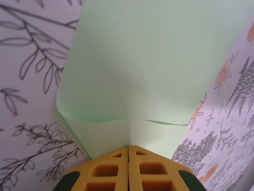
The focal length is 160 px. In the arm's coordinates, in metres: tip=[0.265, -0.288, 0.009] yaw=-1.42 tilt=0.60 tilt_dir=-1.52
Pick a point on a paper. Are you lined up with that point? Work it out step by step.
Paper: pixel (159, 60)
Spot straight below the gripper: (127, 152)
Error right in the picture ≈ 0.021 m
Error up in the picture ≈ 0.053 m
Picture right, in the arm's axes = (cos(yaw), sin(yaw)) = (cos(-1.42), sin(-1.42)) = (0.150, -0.989)
Picture up, in the arm's axes = (-sin(yaw), cos(yaw)) = (0.989, 0.150)
Move = error right × picture right + error up × picture up = 0.021 × (0.150, -0.989) + 0.053 × (0.989, 0.150) = (0.056, -0.013) m
Target = tip + move = (0.265, -0.288) + (0.056, -0.013) = (0.321, -0.301) m
Distance to move = √(0.056² + (-0.013)²) = 0.057 m
Lined up (within 0.02 m)? 0.057 ≥ 0.02, so no
